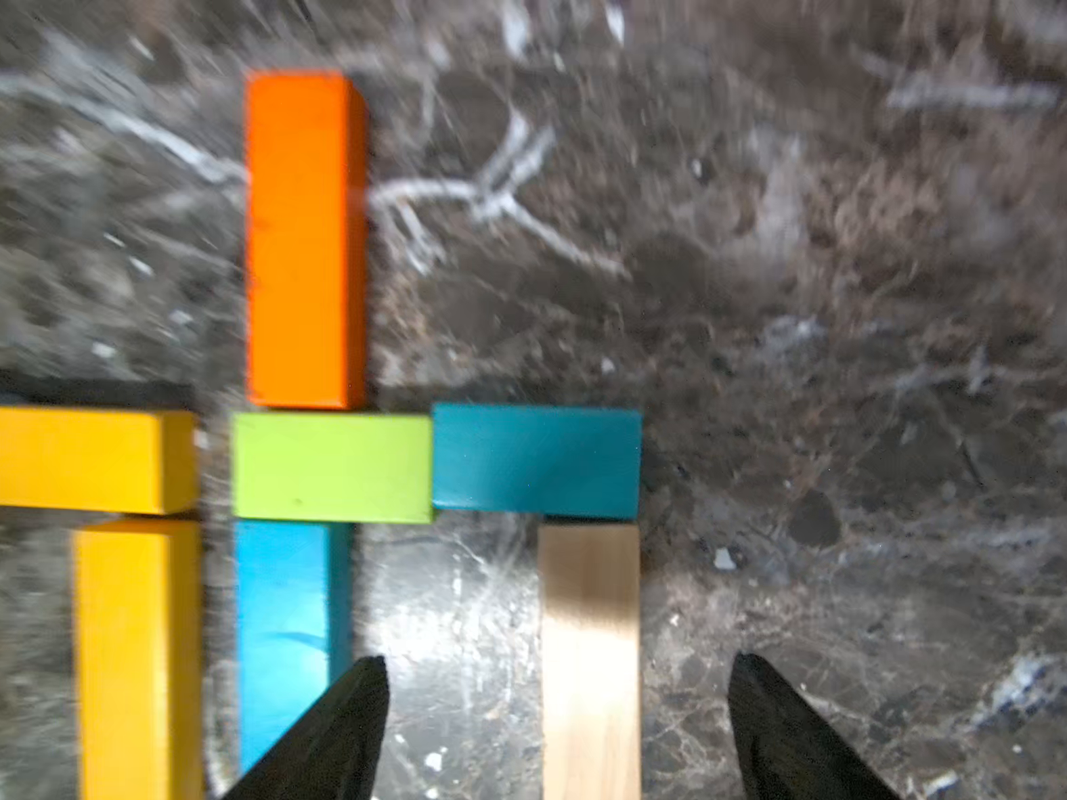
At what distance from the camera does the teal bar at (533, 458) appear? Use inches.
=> 5
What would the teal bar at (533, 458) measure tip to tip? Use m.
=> 0.06
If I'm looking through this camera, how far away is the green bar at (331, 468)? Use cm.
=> 14
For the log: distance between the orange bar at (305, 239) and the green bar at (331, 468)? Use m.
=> 0.06
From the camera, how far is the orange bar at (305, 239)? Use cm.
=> 13
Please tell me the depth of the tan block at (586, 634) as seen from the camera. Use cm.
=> 14
